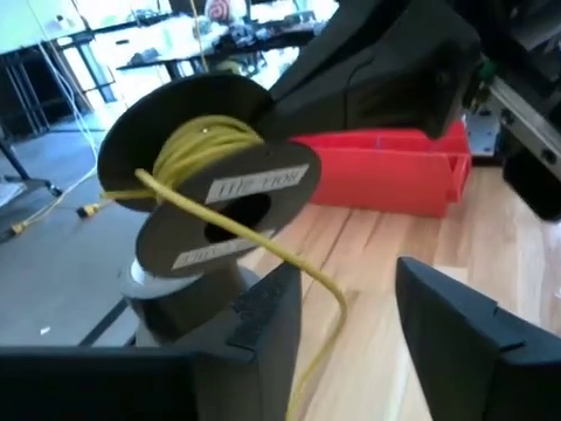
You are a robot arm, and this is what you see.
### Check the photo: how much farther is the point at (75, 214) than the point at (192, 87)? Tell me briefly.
Around 8.5 ft, I think.

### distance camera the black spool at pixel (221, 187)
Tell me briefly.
Close to 0.4 ft.

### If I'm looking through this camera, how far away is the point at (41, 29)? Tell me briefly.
11.7 ft.

